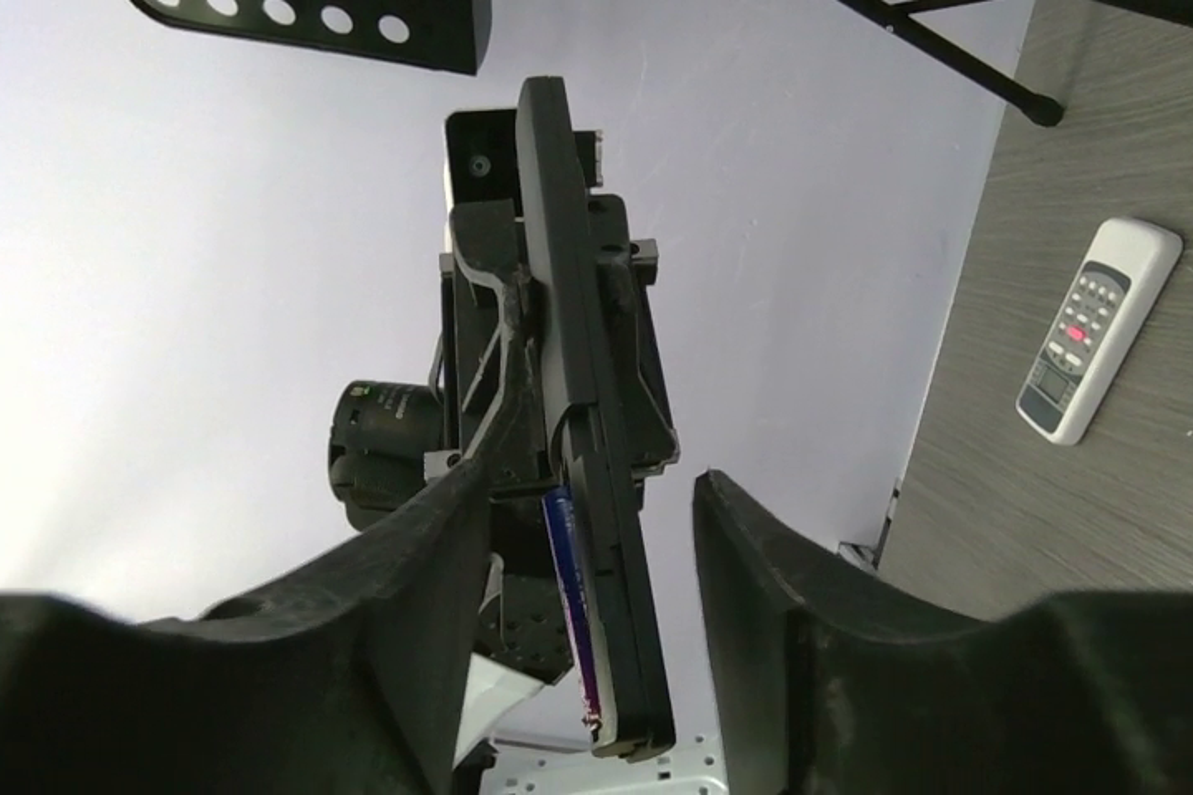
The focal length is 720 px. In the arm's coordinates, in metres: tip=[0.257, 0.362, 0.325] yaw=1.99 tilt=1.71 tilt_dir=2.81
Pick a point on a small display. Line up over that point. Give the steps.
Small display: at (1052, 385)
Spot straight below the gripper: right of the picture
Offset right in the picture ~ 0.048 m, after correcting for the viewing angle (in raw pixels, the point is left of the landing spot)
Offset up in the picture ~ 0.293 m
Picture right, in the arm's axes = (cos(yaw), sin(yaw)) = (cos(1.99), sin(1.99)) = (-0.407, 0.913)
Picture up, in the arm's axes = (-sin(yaw), cos(yaw)) = (-0.913, -0.407)
Move = offset right * picture right + offset up * picture up = 0.048 * (-0.407, 0.913) + 0.293 * (-0.913, -0.407) = (-0.287, -0.075) m
Target = tip + move = (0.257, 0.362) + (-0.287, -0.075) = (-0.030, 0.287) m
Distance to move = sqrt((-0.287)**2 + (-0.075)**2) = 0.297 m
Already lined up (within 0.02 m)? 0.297 >= 0.02, so no
